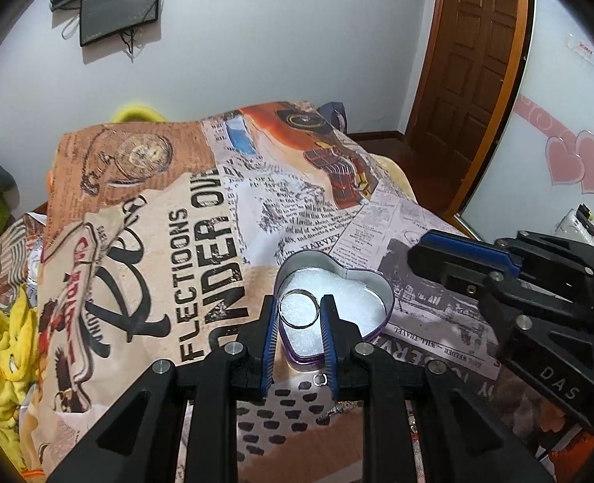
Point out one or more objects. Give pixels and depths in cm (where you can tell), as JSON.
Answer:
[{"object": "wooden door", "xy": [472, 84], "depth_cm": 108.9}, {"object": "heart-shaped purple tin", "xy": [372, 293], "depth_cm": 20.1}, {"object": "plain silver ring", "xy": [298, 314]}, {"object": "bedspread", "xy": [182, 241], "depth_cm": 24.0}]

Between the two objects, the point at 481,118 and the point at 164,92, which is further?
the point at 481,118

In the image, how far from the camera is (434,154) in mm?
1675

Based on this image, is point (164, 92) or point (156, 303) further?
point (164, 92)

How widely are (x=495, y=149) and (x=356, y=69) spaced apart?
41.82 inches

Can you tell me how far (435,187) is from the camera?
1487 millimetres

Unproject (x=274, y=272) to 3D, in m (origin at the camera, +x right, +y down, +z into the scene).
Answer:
(-0.022, 0.030, 0.232)

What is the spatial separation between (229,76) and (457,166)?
1703 millimetres

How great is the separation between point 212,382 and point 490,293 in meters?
0.110

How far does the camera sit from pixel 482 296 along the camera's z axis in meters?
0.081

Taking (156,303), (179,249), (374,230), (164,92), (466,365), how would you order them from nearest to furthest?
(466,365) < (156,303) < (179,249) < (374,230) < (164,92)

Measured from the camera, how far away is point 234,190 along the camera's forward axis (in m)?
0.295

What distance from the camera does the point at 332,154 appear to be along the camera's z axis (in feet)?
1.623

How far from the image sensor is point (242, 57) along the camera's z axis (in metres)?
0.976

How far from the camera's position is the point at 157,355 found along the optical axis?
0.521ft

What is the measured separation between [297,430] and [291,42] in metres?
1.530

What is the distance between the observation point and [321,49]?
43.73 inches

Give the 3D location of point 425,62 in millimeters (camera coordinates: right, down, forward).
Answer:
(1037, -1457, 1334)
